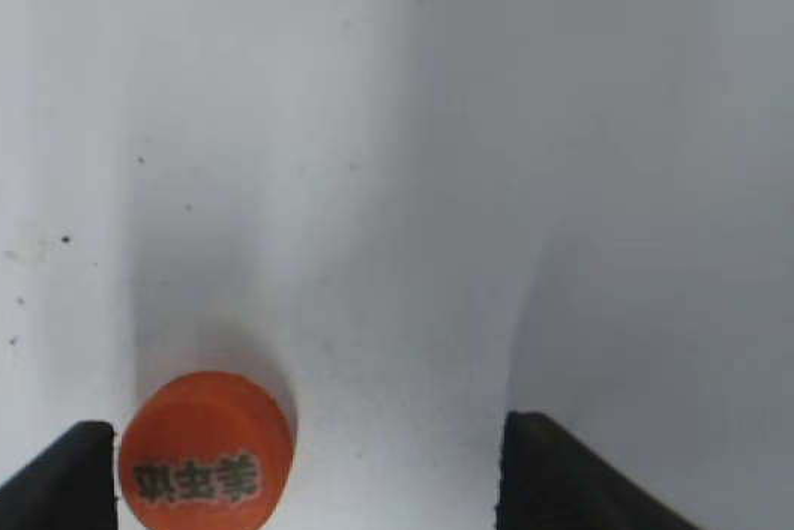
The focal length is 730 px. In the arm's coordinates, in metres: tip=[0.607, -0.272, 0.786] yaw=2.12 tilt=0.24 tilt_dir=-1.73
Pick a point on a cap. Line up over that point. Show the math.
Cap: pixel (206, 458)
Going straight down, the gripper lands at: (320, 446)
Offset right in the image ≈ -0.017 m
Offset up in the image ≈ 0.002 m
Image right, in the arm's axes = (cos(yaw), sin(yaw)) = (cos(2.12), sin(2.12)) = (-0.522, 0.853)
Image up, in the arm's axes = (-sin(yaw), cos(yaw)) = (-0.853, -0.522)
Move = offset right × image right + offset up × image up = -0.017 × (-0.522, 0.853) + 0.002 × (-0.853, -0.522) = (0.007, -0.016) m
Target = tip + move = (0.607, -0.272) + (0.007, -0.016) = (0.614, -0.288) m
Distance to move = √(0.007² + (-0.016)²) = 0.017 m
Already lined up (within 0.02 m)? 0.017 < 0.02, so yes
